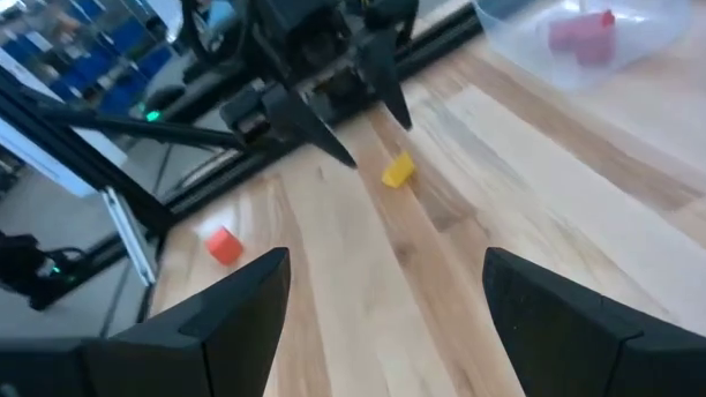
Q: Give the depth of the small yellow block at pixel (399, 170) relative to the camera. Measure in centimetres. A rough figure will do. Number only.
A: 39
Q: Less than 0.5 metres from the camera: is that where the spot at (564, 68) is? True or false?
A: true
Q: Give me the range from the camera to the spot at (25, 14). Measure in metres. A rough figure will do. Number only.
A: 3.84
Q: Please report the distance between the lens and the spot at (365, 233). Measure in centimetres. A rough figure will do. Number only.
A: 38
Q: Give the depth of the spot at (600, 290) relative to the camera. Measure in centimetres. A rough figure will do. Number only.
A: 24
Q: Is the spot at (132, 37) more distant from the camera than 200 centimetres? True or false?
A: true
